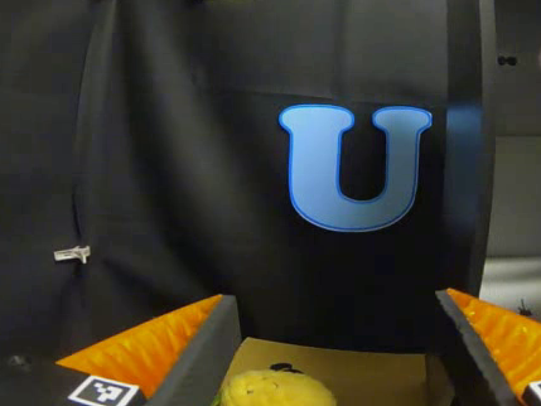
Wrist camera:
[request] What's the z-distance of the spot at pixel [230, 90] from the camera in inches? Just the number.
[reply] 32.3
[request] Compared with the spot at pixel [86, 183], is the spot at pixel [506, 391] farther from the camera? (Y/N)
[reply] N
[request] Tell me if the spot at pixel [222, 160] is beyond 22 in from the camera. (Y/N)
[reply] Y
